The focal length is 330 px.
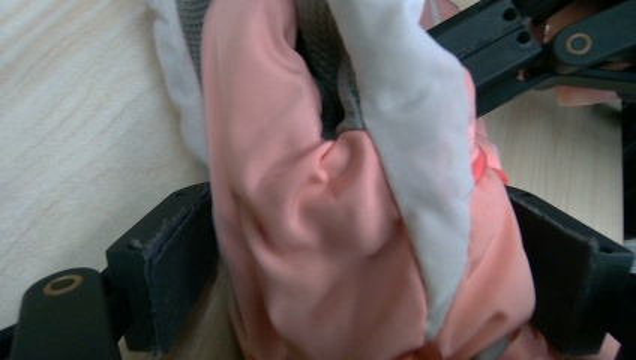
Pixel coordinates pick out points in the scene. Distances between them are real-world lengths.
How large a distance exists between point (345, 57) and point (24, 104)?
9.1cm

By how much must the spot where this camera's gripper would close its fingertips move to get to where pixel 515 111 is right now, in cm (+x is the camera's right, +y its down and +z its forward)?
(10.4, -4.7, 7.3)

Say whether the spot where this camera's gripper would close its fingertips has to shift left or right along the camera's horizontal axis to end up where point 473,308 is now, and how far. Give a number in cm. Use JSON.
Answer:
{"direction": "right", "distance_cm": 2.0}

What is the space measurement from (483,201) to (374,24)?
0.135ft

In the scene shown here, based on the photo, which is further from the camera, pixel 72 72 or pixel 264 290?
pixel 72 72

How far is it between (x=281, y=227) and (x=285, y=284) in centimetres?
1.1

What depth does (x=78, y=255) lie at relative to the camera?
0.287ft

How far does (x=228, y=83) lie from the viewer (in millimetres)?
69

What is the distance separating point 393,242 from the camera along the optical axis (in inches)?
2.42

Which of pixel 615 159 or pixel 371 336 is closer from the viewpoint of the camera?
pixel 371 336

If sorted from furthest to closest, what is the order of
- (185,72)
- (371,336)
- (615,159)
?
1. (615,159)
2. (185,72)
3. (371,336)

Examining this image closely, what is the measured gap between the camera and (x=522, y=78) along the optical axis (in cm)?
8.6

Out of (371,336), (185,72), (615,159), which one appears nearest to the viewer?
(371,336)

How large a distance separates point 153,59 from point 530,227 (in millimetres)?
121

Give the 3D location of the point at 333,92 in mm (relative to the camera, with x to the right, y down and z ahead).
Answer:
(4, -20, 73)

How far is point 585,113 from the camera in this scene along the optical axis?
22.0 centimetres

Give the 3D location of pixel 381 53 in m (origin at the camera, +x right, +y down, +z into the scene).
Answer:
(0.012, -0.024, 0.061)

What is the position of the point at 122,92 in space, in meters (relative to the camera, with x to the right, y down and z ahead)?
(-0.062, -0.028, 0.103)

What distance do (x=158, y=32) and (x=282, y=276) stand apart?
0.081 m

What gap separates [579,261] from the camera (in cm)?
6.5

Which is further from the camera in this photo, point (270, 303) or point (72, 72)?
point (72, 72)

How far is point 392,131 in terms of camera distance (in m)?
0.062

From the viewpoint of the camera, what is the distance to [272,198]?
0.212ft

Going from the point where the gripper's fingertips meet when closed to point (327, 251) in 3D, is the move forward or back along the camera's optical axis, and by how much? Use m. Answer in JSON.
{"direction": "back", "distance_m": 0.050}

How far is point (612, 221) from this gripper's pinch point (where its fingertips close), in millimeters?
193

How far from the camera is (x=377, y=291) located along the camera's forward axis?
0.202ft

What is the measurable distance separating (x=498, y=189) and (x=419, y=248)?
2.5 centimetres
